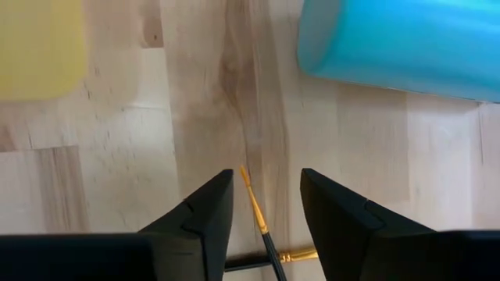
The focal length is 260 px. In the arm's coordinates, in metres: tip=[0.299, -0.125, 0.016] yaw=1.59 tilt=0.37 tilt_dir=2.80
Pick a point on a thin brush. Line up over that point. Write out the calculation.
Thin brush: at (255, 204)
Spot straight below the gripper: (262, 173)
Offset right in the picture ≈ -0.003 m
Offset up in the picture ≈ -0.017 m
Picture right, in the arm's axes = (cos(yaw), sin(yaw)) = (cos(1.59), sin(1.59)) = (-0.019, 1.000)
Picture up, in the arm's axes = (-sin(yaw), cos(yaw)) = (-1.000, -0.019)
Move = offset right × picture right + offset up × picture up = -0.003 × (-0.019, 1.000) + (-0.017) × (-1.000, -0.019) = (0.017, -0.003) m
Target = tip + move = (0.299, -0.125) + (0.017, -0.003) = (0.316, -0.128) m
Distance to move = √(0.017² + (-0.003)²) = 0.017 m
Lined up to begin with (within 0.02 m)? 0.017 < 0.02, so yes
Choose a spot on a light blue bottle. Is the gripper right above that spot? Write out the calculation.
Light blue bottle: at (398, 43)
Spot straight below the gripper: (262, 173)
Offset right in the picture ≈ 0.043 m
Offset up in the picture ≈ 0.053 m
Picture right, in the arm's axes = (cos(yaw), sin(yaw)) = (cos(1.59), sin(1.59)) = (-0.019, 1.000)
Picture up, in the arm's axes = (-sin(yaw), cos(yaw)) = (-1.000, -0.019)
Move = offset right × picture right + offset up × picture up = 0.043 × (-0.019, 1.000) + 0.053 × (-1.000, -0.019) = (-0.054, 0.042) m
Target = tip + move = (0.299, -0.125) + (-0.054, 0.042) = (0.245, -0.083) m
Distance to move = √((-0.054)² + 0.042²) = 0.068 m
Lined up (within 0.02 m)? 0.068 ≥ 0.02, so no
